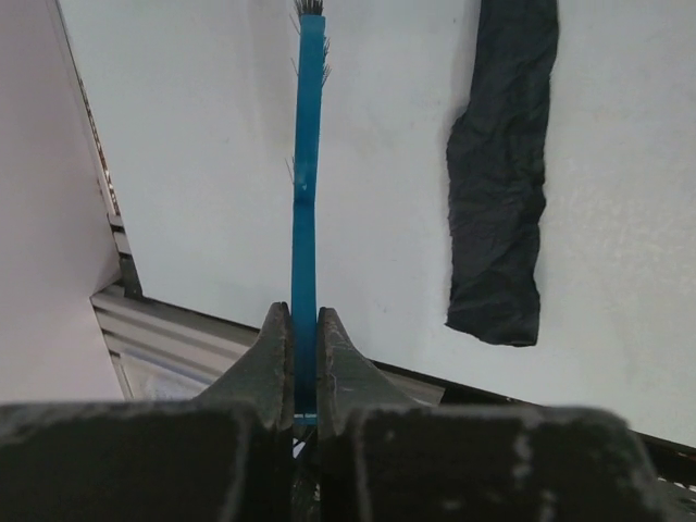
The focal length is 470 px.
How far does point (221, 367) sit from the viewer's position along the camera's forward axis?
0.422 metres

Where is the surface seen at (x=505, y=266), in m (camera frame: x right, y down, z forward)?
(0.085, 0.003, 0.261)

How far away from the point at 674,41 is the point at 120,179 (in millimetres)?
368

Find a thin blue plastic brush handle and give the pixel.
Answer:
[306, 185]

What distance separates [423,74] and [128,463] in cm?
24.0

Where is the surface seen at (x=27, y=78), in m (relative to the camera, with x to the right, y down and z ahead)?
(-0.271, -0.154, 0.375)

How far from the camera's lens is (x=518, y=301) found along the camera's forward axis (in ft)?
0.859

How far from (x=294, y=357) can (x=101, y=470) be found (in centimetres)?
7.0

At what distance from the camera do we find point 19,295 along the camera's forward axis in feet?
1.317

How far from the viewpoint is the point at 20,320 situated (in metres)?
0.407

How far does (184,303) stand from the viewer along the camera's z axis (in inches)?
16.09

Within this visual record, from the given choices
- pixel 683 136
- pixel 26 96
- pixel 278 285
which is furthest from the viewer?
pixel 26 96

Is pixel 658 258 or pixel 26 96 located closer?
pixel 658 258

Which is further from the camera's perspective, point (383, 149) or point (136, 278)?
point (136, 278)

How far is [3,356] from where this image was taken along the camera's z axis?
39.9cm

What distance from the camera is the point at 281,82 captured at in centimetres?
27.4

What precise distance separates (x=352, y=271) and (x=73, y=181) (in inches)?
11.94

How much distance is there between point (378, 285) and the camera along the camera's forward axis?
31.0 centimetres
